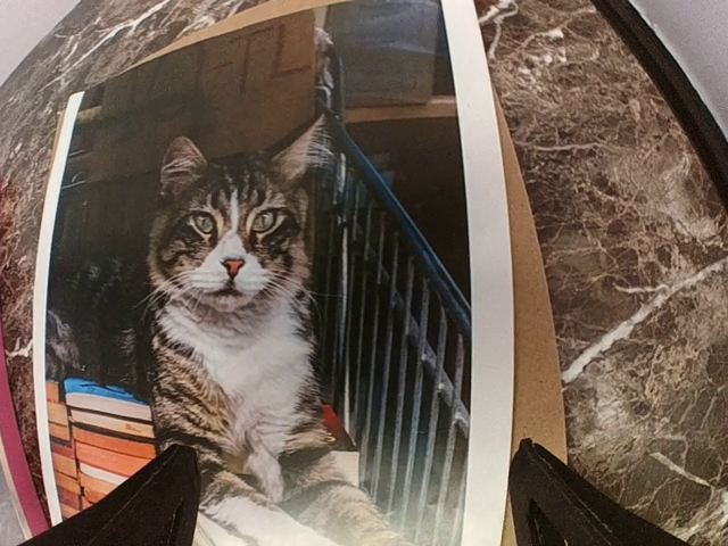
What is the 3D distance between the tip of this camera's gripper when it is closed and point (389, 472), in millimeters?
59

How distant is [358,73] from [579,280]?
137 millimetres

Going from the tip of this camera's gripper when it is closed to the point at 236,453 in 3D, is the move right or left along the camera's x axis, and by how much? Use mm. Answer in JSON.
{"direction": "left", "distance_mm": 55}

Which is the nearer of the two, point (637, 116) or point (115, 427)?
point (637, 116)

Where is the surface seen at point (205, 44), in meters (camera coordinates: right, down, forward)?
(-0.093, -0.143, 0.204)

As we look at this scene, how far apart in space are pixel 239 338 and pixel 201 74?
0.511 feet

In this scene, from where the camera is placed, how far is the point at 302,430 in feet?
0.509

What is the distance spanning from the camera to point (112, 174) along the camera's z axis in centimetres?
20.8

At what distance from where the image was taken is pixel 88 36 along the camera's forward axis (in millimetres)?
263

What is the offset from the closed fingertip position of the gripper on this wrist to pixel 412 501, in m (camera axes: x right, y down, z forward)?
(0.023, 0.041, 0.045)

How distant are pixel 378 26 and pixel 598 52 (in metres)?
0.115

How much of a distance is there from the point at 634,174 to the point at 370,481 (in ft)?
0.574

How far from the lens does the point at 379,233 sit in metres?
0.158

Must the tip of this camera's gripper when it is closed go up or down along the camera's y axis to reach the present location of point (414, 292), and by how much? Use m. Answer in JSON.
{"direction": "up", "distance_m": 0.044}

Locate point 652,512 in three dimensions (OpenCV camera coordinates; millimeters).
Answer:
(130, 105, 113)

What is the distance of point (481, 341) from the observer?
0.142 m

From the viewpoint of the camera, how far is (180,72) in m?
0.205

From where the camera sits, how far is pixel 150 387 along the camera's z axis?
179mm

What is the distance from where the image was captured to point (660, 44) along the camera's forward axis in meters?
0.139

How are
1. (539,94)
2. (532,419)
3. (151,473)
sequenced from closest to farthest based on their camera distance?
(151,473) → (532,419) → (539,94)

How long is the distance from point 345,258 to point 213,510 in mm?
140

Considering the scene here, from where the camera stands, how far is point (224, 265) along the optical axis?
0.576 ft

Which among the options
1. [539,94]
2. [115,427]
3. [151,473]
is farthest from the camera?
[115,427]

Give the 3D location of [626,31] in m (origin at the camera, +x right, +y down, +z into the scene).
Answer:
(0.146, -0.129, 0.145)

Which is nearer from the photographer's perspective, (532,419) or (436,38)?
(532,419)

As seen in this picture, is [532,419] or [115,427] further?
[115,427]

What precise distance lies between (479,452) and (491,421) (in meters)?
0.013
